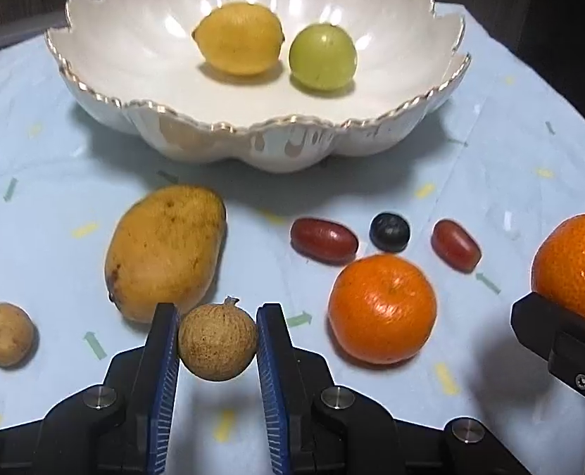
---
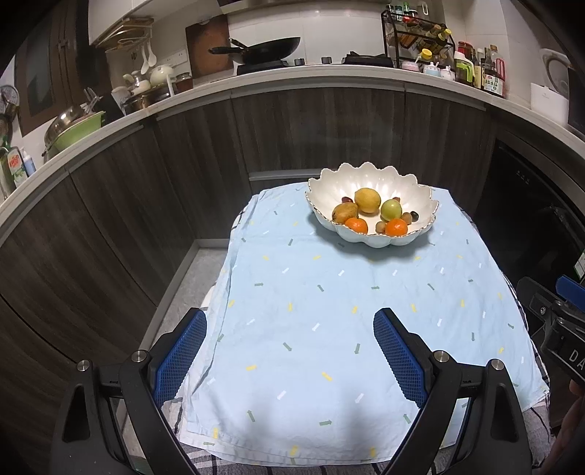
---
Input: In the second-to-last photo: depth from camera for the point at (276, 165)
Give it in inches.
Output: Roughly 8.3 in from the viewpoint.
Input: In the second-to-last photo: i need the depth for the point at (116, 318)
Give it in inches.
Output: 7.2 in or so.
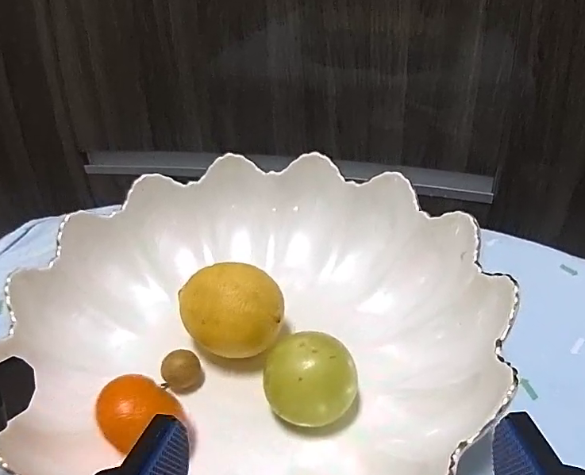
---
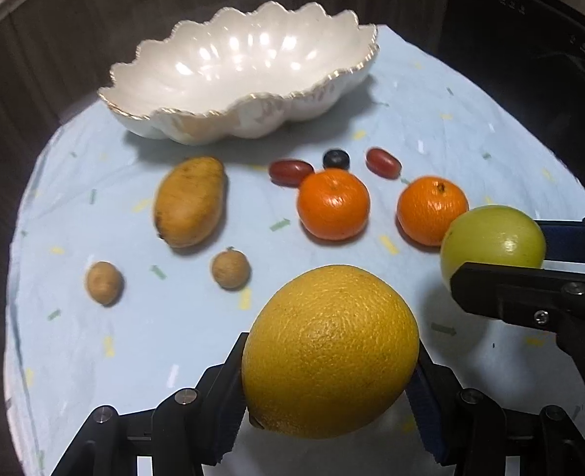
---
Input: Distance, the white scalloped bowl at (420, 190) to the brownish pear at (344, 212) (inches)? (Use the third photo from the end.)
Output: They're about 8.2 in apart.
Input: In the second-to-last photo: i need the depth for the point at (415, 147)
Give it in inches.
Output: Around 22.4 in.
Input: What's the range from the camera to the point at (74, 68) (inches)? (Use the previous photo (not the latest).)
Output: Around 24.2 in.
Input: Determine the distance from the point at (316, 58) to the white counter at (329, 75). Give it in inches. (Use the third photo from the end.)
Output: It's about 14.0 in.
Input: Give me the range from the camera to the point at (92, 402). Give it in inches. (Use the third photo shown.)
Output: I'd say 10.2 in.
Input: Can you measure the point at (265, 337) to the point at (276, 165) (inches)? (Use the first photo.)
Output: About 4.9 in apart.
